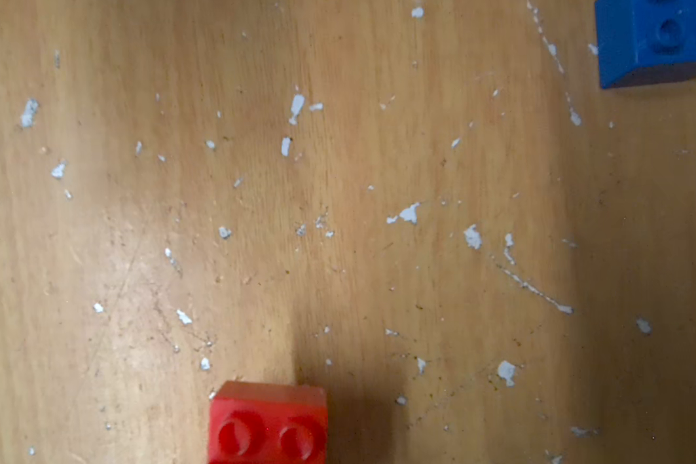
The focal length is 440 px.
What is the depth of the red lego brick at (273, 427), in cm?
11.3
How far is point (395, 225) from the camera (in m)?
0.169
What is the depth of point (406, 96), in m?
0.169
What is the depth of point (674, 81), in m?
0.161
